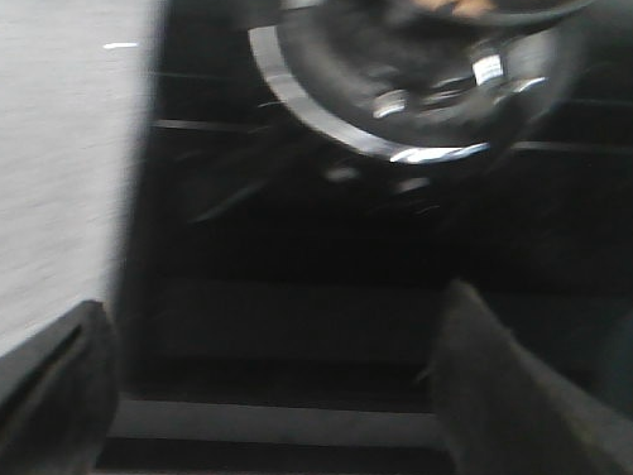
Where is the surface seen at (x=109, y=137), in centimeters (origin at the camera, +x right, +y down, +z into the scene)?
(-10.7, -5.2, 31.4)

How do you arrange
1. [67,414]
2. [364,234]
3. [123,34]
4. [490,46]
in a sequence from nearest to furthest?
[67,414] < [490,46] < [364,234] < [123,34]

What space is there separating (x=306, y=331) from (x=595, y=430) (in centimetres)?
21.2

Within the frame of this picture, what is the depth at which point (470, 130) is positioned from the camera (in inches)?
12.91

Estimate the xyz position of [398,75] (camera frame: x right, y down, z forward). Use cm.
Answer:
(4.2, -8.4, 31.8)

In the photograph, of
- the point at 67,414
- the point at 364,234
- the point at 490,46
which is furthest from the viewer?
the point at 364,234

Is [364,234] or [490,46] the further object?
[364,234]

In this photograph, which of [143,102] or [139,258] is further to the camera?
[143,102]

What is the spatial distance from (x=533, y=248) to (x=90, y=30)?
26.6cm

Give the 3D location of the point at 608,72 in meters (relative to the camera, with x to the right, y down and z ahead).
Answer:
(0.174, -0.099, 0.377)

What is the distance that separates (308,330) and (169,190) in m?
0.10

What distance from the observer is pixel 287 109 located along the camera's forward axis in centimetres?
33.3

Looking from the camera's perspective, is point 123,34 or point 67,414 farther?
point 123,34

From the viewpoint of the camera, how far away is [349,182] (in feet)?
1.05

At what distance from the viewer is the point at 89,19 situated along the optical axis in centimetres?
34.3

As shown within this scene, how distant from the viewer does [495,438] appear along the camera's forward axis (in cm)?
9.6

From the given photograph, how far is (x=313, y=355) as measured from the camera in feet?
0.92

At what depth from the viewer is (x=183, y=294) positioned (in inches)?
11.15

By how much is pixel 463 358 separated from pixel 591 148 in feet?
0.93

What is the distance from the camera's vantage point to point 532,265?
31.6 cm

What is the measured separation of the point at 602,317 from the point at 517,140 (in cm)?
10.2

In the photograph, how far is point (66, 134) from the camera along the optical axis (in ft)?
1.02

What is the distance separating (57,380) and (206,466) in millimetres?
184
